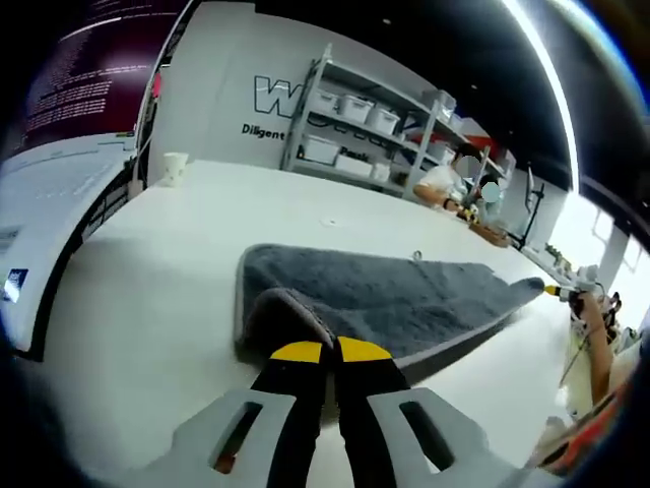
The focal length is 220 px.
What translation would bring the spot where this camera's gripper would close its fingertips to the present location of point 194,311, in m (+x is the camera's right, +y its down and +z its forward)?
(-0.133, 0.017, 0.054)

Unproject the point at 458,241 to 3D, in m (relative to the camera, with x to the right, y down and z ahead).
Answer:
(0.533, -0.011, 0.775)

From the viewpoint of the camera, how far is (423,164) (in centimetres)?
302.9

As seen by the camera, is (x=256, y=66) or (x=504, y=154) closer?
(x=256, y=66)

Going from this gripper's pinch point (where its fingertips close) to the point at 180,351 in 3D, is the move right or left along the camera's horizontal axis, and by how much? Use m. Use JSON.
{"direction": "left", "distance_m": 0.125}

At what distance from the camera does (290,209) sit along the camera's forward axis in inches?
20.23

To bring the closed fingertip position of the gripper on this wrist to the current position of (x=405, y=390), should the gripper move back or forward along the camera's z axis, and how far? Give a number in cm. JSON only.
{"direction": "back", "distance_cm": 6.6}

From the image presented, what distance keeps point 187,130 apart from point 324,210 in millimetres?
2320

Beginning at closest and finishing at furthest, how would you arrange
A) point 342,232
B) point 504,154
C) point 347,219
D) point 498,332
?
point 498,332 → point 342,232 → point 347,219 → point 504,154

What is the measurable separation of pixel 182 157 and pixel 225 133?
2126mm

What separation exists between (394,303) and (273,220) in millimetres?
287

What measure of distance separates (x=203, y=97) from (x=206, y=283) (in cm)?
255.9

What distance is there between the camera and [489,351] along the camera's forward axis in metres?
0.23

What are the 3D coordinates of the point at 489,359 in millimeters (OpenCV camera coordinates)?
(230, 166, 213)

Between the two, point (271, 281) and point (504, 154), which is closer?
point (271, 281)

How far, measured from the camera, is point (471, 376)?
7.23 inches

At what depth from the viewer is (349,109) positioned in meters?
1.86

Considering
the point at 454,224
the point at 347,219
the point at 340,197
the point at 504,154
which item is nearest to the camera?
the point at 347,219

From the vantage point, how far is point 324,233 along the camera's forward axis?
0.44m

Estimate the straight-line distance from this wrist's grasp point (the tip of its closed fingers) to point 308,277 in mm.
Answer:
151

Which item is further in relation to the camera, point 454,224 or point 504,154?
point 504,154

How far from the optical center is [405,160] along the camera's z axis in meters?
3.02

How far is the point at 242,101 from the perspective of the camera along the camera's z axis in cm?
194.2

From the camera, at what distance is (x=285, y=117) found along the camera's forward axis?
2237 millimetres

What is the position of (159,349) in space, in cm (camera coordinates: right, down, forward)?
(-14.6, 9.1, 12.6)

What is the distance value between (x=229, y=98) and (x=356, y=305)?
2638mm

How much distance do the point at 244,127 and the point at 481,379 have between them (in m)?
2.75
